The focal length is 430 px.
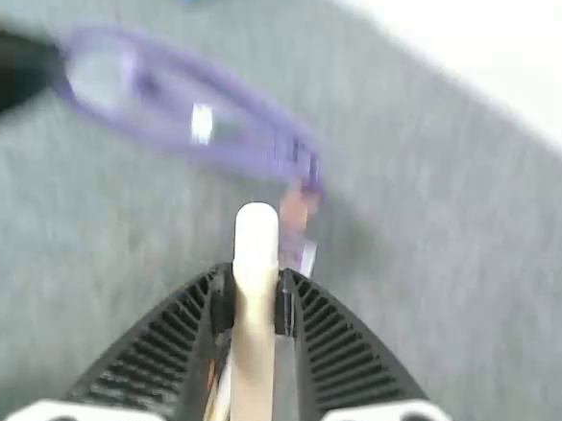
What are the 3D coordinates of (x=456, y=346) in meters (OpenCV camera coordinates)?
(0.128, 0.099, 0.317)

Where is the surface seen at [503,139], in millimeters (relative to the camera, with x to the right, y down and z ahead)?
(227, -73, 440)

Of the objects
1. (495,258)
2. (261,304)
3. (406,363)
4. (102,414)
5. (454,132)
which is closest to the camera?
(102,414)

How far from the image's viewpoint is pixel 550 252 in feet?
1.22

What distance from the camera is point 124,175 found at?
0.36 meters

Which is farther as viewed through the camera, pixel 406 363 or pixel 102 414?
pixel 406 363

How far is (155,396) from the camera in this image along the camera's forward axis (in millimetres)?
83

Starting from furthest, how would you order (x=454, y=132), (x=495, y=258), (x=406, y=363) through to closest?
1. (x=454, y=132)
2. (x=495, y=258)
3. (x=406, y=363)

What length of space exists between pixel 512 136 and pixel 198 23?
35.7 centimetres

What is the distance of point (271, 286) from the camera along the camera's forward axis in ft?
0.41

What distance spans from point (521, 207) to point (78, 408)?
0.41m

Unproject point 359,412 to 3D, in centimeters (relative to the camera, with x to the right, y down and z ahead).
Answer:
(1.4, 3.6, 7.8)

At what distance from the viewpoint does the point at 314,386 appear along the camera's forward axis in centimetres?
8.7

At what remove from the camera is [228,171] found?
1.245 ft

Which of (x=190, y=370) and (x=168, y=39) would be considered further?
(x=168, y=39)

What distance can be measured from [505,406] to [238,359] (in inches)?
10.08

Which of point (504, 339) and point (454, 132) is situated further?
point (454, 132)

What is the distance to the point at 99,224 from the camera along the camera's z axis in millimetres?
338

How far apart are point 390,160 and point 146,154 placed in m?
0.22

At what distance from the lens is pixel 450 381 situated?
0.30 m

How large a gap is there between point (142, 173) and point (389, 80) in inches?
10.93

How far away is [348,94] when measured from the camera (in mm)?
449

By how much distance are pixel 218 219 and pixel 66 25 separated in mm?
285
